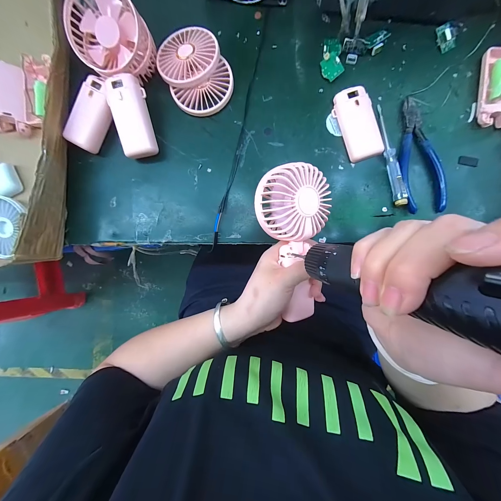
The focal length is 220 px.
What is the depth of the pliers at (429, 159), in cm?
28.2
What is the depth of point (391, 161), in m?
0.27
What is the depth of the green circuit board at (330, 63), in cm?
29.0
